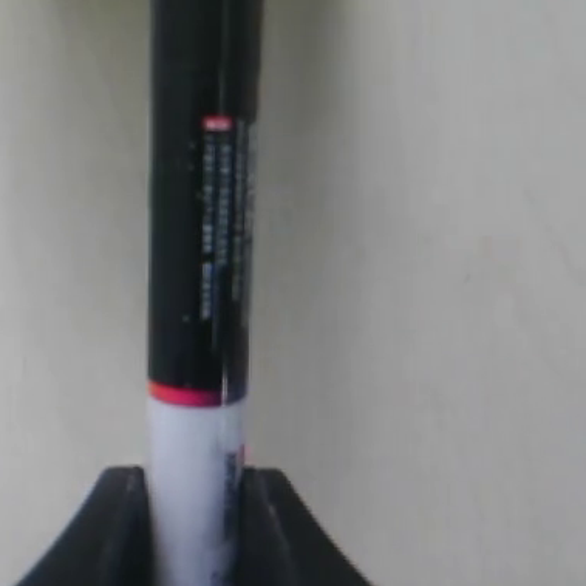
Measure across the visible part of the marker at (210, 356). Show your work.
Actual size ~ 1.3 cm
Edges: (149, 356), (247, 357)
Size in pixels = sqrt((247 - 149)**2 + (357 - 356)**2) = 98 px
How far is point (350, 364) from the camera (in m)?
0.139
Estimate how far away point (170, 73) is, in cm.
9.0
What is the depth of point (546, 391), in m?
0.129
